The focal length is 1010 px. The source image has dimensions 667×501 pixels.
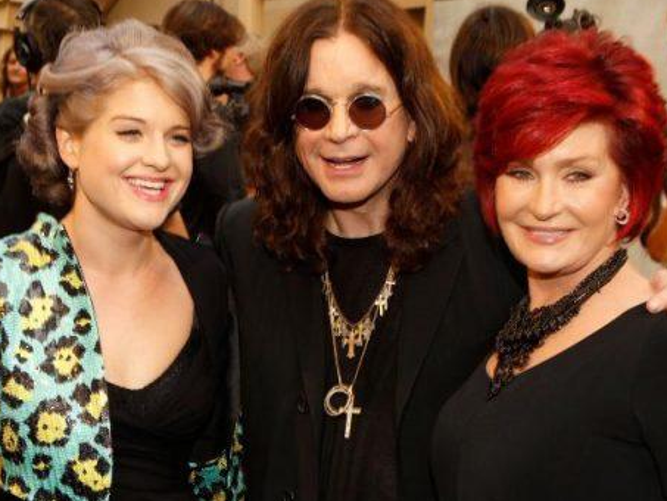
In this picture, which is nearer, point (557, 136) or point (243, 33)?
point (557, 136)

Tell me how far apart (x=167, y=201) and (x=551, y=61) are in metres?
0.94

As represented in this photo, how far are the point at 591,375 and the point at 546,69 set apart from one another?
0.57m

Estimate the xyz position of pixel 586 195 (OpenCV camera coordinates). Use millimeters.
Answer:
(463, -101, 1843)

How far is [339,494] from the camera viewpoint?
89.1 inches

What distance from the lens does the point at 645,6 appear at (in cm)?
549

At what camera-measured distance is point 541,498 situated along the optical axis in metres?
1.72

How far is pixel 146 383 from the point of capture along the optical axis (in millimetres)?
2321

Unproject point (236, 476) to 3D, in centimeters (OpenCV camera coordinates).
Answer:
(-25, 58, 257)

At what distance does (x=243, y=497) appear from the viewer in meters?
2.56

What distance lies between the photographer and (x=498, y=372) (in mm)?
1985

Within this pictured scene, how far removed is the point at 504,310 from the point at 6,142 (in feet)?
6.24

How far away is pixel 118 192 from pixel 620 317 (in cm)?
115

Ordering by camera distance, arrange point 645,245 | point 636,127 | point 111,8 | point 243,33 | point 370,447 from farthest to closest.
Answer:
point 111,8, point 645,245, point 243,33, point 370,447, point 636,127

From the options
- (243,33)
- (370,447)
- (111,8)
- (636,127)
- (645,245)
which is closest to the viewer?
(636,127)

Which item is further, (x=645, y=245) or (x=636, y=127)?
(x=645, y=245)

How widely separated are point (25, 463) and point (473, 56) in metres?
2.34

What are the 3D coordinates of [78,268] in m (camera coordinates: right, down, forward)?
(-0.59, 0.04, 2.33)

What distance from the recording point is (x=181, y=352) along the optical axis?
240 centimetres

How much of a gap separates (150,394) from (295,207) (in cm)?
59

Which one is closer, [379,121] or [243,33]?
[379,121]

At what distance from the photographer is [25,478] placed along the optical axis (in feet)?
7.18

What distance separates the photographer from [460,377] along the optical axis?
2284 mm
